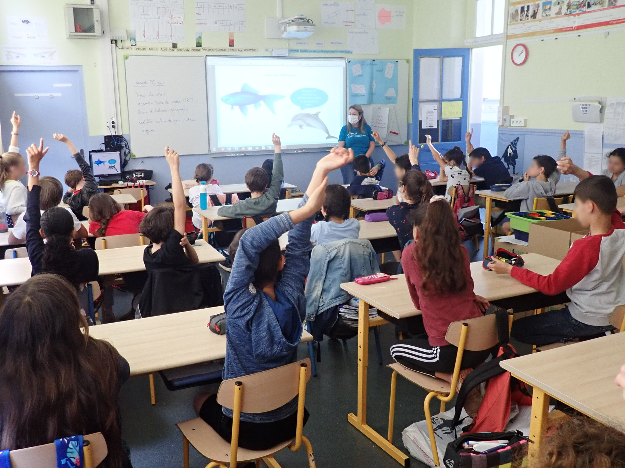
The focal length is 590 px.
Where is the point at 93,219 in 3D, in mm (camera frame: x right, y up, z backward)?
(-1669, 113, -4443)

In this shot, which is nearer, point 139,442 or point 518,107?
point 139,442

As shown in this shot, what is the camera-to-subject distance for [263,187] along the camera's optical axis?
498 centimetres

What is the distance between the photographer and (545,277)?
3.03m

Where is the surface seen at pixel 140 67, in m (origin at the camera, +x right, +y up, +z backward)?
(-2.30, 2.23, -7.84)

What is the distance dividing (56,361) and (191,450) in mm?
1442

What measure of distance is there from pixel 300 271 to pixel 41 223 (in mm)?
1799

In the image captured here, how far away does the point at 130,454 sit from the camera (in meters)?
2.68

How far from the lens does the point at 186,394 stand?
3.42 meters

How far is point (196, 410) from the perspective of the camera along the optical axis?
2387mm

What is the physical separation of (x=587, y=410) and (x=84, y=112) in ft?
24.2

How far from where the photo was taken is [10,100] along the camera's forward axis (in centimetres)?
730

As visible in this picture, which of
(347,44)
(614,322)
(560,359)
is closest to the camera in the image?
(560,359)

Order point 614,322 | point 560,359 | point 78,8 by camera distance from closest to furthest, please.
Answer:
point 560,359 < point 614,322 < point 78,8

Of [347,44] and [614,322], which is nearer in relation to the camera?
[614,322]

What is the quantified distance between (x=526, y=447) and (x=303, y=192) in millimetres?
6912

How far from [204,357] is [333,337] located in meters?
1.46

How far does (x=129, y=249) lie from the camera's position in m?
4.05

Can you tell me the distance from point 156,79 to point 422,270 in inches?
246

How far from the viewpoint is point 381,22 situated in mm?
9359

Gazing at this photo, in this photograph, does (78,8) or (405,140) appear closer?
(78,8)

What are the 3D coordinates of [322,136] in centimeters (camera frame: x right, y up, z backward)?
(16, 154, -928)

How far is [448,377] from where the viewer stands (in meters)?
2.72
